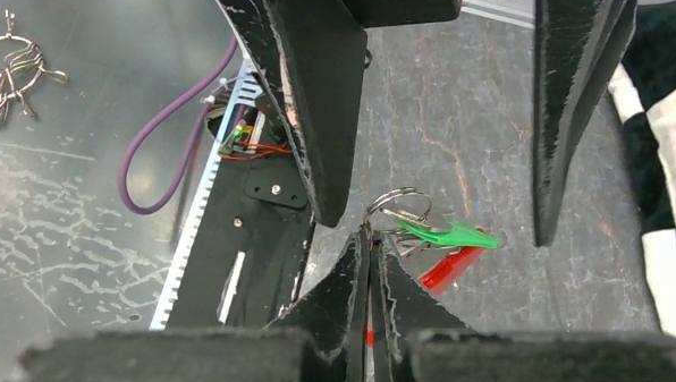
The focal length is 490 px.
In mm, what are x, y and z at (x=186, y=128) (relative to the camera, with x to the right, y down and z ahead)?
(-167, -70, 561)

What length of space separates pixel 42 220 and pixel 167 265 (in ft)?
0.439

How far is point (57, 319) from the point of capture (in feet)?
1.586

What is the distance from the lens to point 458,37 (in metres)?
0.633

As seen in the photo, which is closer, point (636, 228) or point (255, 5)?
point (255, 5)

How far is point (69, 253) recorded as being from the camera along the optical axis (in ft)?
1.657

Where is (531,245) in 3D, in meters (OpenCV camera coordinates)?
(0.220, 0.062, 0.540)

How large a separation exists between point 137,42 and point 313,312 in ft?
1.938

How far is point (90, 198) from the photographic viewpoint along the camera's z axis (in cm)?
52.6

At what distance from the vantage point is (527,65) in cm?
62.5

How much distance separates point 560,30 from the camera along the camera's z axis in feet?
0.347

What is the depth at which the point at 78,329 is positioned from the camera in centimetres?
48.1

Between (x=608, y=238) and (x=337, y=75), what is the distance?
19.86 inches

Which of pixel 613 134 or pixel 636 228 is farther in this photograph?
pixel 613 134

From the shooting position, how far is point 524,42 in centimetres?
63.8

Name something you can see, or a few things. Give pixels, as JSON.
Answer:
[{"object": "green-headed key", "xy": [456, 238]}, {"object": "wire ring", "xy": [6, 73]}, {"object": "long red fob", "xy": [448, 268]}]

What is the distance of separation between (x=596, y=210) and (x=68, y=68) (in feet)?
2.073

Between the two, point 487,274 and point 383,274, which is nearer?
point 383,274
